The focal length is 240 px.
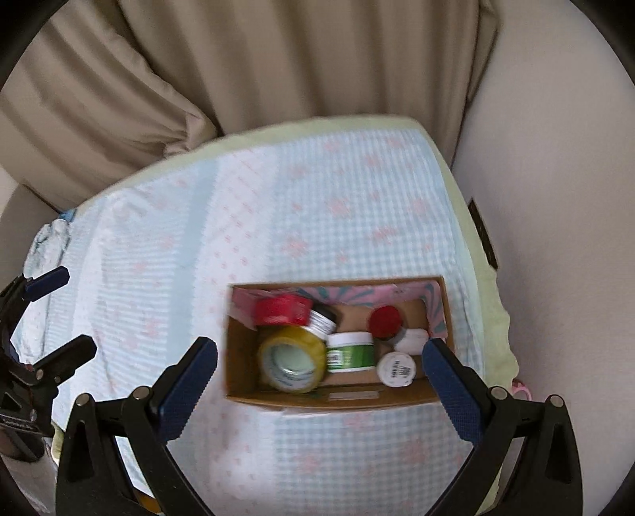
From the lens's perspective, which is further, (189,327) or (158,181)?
(158,181)

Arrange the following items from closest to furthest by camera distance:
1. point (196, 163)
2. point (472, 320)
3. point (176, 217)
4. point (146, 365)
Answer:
point (472, 320) < point (146, 365) < point (176, 217) < point (196, 163)

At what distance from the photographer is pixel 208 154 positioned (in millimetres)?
629

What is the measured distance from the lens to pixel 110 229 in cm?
58.9

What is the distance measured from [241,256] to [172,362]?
27.0 centimetres

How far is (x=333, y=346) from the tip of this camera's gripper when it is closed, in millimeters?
218

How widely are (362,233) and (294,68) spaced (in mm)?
521

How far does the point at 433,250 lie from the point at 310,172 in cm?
32.0

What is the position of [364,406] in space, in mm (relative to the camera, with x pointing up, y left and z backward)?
(-166, -57, -257)

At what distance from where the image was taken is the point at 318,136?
22.62 inches

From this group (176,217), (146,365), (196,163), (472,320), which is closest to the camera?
(472,320)

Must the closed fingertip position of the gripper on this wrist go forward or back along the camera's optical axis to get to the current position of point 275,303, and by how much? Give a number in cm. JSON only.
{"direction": "forward", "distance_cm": 21.9}

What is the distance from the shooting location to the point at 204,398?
14.72 inches

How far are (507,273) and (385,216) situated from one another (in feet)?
1.34

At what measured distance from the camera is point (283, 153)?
1.867 ft

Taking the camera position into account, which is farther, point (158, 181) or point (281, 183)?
point (158, 181)

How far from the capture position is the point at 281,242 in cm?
47.3

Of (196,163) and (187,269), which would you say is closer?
(187,269)

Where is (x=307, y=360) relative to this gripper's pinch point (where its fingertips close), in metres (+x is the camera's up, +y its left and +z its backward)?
(-0.092, 0.015, -0.196)

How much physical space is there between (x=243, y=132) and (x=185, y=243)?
0.41 m

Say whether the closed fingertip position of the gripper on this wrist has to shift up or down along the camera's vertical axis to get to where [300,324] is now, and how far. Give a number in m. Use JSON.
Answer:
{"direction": "down", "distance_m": 0.043}

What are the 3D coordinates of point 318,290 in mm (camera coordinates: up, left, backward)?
(-31, -2, -350)

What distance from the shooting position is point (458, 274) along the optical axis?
0.39 m

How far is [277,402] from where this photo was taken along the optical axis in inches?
11.11

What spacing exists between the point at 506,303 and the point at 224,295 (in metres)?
0.71

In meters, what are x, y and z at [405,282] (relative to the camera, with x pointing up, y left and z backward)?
(-0.018, -0.119, -0.315)

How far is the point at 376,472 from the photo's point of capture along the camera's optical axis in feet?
0.92
